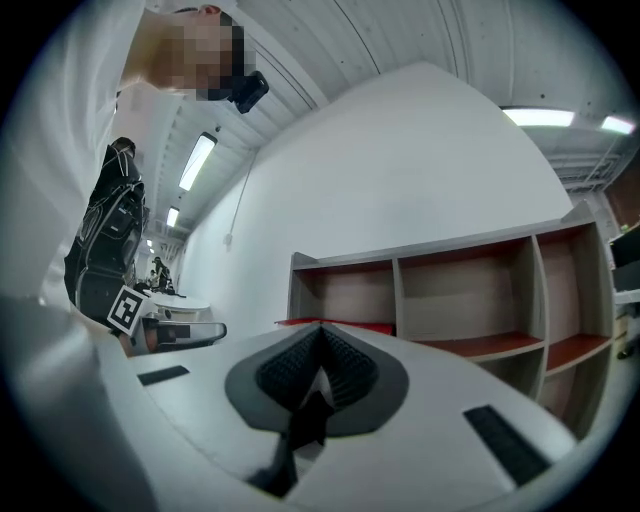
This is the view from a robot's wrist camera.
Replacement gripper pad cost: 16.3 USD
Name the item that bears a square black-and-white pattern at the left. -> A fiducial marker tag
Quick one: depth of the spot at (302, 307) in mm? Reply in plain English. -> Close to 490 millimetres.
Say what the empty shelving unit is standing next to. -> A white wall
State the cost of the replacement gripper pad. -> The replacement gripper pad costs 16.3 USD.
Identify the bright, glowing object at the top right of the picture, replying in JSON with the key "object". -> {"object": "ceiling light"}
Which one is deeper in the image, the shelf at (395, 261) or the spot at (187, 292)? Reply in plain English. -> The spot at (187, 292) lies farther out.
